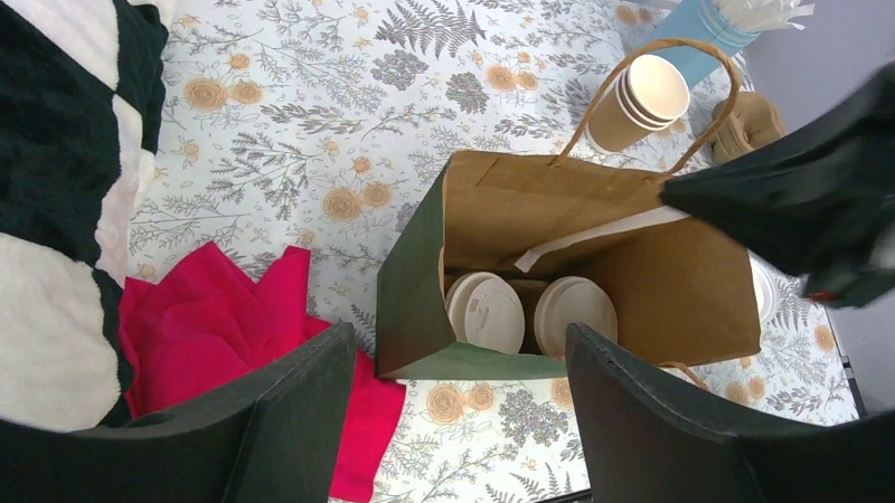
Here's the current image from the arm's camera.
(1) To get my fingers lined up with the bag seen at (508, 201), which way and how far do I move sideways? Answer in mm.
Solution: 29 mm right.
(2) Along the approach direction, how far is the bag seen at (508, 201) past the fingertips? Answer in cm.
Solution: 17.4 cm.
